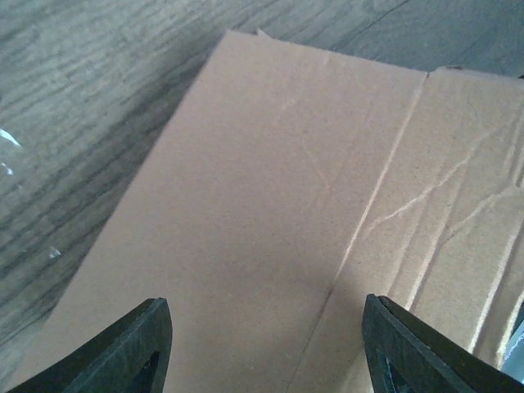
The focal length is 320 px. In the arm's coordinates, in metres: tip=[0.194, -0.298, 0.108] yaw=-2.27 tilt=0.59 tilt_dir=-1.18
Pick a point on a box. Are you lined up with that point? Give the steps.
Box: pixel (312, 180)
Spot straight below the gripper: (257, 307)
Offset right in the picture ≈ 0.021 m
Offset up in the picture ≈ 0.042 m
Picture right, in the arm's axes = (cos(yaw), sin(yaw)) = (cos(-2.27), sin(-2.27)) = (-0.644, -0.765)
Picture up, in the arm's axes = (-sin(yaw), cos(yaw)) = (0.765, -0.644)
Move = offset right × picture right + offset up × picture up = 0.021 × (-0.644, -0.765) + 0.042 × (0.765, -0.644) = (0.019, -0.043) m
Target = tip + move = (0.194, -0.298) + (0.019, -0.043) = (0.213, -0.341) m
Length of the move = √(0.019² + (-0.043)²) = 0.047 m
Lined up (within 0.02 m)? 0.047 ≥ 0.02, so no
